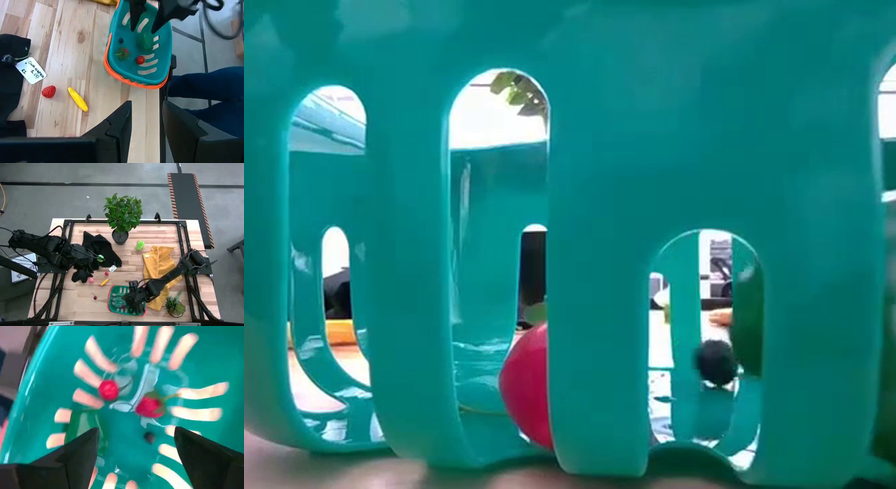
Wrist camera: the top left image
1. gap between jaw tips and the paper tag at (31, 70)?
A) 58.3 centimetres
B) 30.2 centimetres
B)
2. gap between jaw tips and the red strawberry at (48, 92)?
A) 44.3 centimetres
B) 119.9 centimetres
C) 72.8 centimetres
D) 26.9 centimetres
D)
